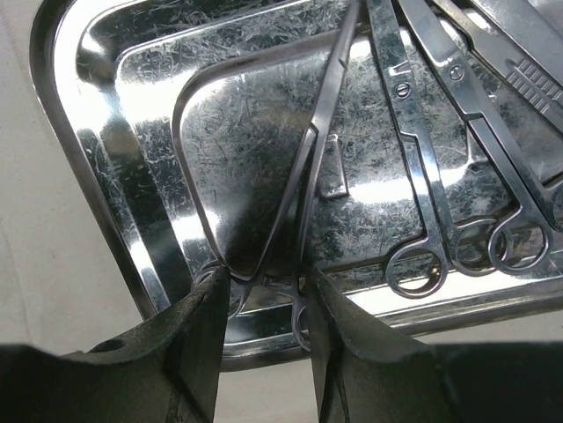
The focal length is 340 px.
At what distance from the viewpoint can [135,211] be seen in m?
0.143

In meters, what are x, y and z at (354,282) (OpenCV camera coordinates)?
(0.030, 0.030, 0.153)

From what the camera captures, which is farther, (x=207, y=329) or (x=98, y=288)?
(x=98, y=288)

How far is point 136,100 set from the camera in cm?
12.8

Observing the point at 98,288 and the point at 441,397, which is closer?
the point at 441,397

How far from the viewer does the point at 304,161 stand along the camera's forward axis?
0.134 metres

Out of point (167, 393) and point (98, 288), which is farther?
point (98, 288)

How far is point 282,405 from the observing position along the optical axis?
180 millimetres

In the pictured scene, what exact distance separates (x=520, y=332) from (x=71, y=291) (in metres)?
0.213

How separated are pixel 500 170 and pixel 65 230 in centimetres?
18.2

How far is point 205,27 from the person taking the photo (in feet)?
0.391

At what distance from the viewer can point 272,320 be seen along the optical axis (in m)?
0.159

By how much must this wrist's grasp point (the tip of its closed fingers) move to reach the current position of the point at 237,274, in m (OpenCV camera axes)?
(-0.014, 0.002, 0.003)

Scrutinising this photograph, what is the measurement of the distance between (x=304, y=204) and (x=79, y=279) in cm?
10.9

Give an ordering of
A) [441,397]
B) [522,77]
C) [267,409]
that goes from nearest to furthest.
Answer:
[441,397] → [522,77] → [267,409]

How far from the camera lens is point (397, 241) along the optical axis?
14.6cm

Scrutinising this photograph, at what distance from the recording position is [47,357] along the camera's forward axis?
0.037 m

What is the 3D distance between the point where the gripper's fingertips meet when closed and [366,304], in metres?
0.049

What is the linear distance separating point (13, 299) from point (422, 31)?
0.208m

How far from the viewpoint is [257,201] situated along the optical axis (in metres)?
0.141

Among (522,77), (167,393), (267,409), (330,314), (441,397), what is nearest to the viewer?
(441,397)

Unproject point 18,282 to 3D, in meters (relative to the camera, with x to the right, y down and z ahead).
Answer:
(-0.125, 0.031, 0.157)

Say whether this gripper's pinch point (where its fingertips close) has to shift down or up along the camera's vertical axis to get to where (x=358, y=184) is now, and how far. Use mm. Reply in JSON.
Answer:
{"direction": "up", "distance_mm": 36}

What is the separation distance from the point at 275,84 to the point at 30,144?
0.101 metres

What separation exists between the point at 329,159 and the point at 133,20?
8.6cm

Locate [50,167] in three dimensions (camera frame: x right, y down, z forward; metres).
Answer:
(-0.096, -0.019, 0.138)

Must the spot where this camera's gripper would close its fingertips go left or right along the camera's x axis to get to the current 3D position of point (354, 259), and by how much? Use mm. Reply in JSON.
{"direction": "right", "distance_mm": 37}
